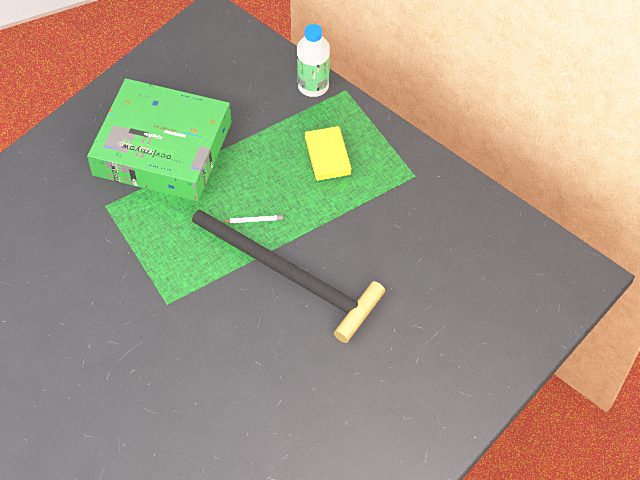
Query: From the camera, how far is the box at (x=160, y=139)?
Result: About 2.06 meters.
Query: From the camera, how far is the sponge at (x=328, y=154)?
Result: About 2.09 meters.
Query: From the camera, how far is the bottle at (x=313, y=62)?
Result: About 2.11 meters.
